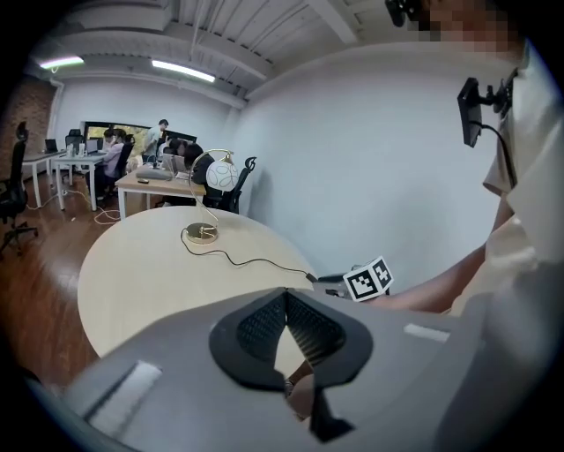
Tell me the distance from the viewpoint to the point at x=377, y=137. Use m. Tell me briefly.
Its depth is about 0.70 meters.
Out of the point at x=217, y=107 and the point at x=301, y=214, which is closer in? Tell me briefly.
It looks like the point at x=301, y=214 is nearer.
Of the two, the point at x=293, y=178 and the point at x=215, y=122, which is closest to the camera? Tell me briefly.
Closer: the point at x=293, y=178
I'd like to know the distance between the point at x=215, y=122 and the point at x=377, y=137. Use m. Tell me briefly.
3.89 meters
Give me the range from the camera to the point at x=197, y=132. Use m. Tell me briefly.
About 2.71 meters from the camera.
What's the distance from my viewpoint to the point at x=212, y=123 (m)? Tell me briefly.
Estimated at 2.79 meters.
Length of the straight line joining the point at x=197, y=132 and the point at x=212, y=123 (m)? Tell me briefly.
Looks like 0.48 meters.
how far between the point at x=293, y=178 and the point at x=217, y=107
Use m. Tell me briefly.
I'd say 3.49 meters.
